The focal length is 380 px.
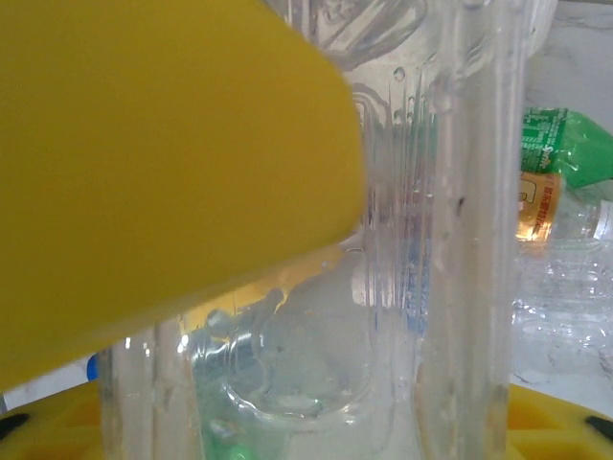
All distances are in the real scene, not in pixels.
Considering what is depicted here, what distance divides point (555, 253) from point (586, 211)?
35 mm

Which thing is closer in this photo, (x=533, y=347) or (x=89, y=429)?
(x=89, y=429)

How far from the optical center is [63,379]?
33.3 cm

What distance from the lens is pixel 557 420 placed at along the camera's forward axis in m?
0.06

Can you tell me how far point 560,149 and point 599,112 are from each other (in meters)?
0.12

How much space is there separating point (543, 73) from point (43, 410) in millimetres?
461

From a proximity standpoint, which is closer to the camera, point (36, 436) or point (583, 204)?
point (36, 436)

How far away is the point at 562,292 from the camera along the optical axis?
25.3cm

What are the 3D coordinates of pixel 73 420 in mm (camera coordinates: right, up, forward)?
(-39, -31, 63)

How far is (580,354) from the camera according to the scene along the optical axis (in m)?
0.23

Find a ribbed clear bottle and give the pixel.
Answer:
[431,240]

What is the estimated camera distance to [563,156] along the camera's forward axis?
0.843 feet

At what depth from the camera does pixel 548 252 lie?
0.825 ft

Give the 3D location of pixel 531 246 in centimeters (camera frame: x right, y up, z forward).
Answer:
(14.7, -0.9, 24.4)

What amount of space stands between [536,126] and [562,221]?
2.94 inches

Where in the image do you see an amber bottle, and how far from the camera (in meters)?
(539, 206), 0.234 meters

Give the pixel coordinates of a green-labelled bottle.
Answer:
(565, 144)

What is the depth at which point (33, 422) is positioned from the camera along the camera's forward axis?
61mm

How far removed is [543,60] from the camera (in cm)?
38.3

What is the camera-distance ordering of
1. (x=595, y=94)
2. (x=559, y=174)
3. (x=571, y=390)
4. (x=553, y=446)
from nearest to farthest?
(x=553, y=446) → (x=571, y=390) → (x=559, y=174) → (x=595, y=94)
